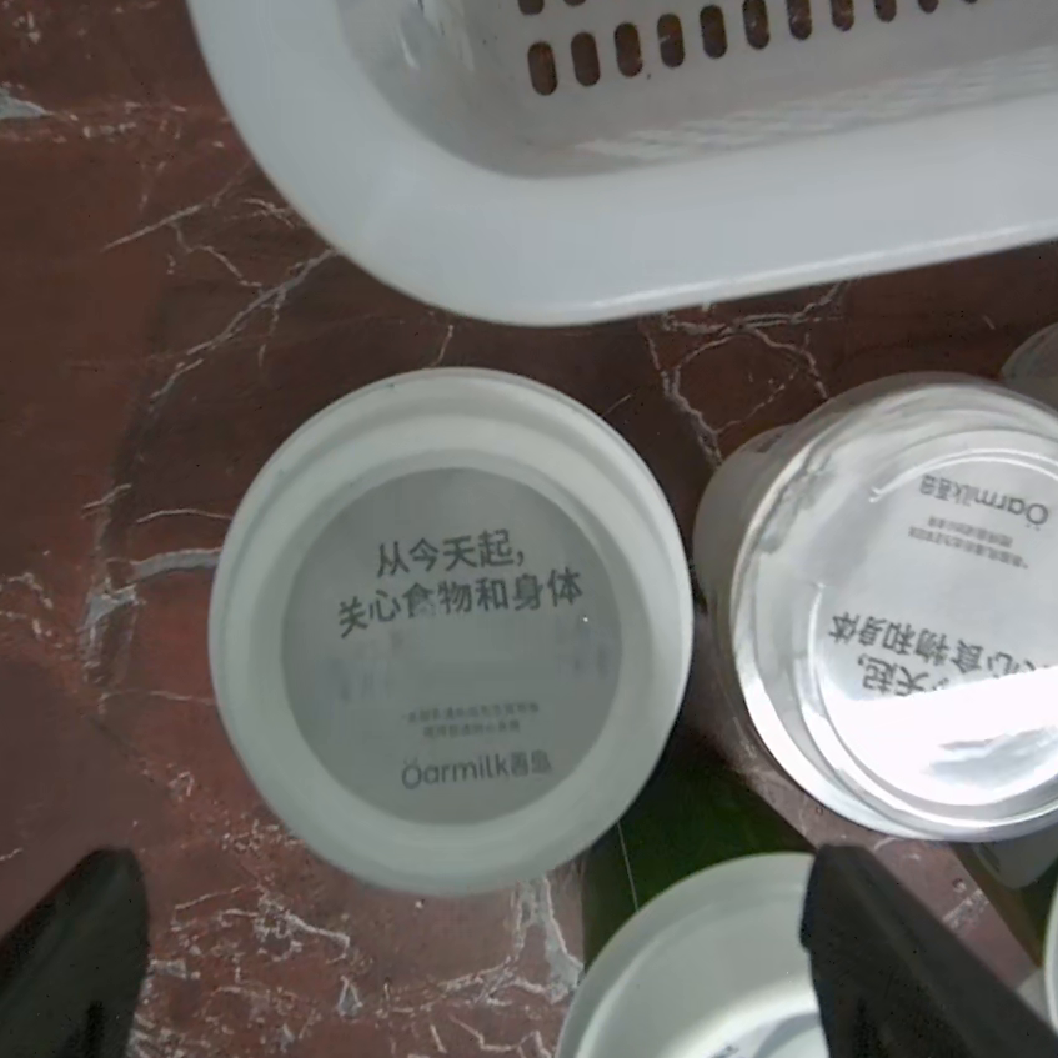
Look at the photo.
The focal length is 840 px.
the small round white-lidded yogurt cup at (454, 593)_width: 73 mm
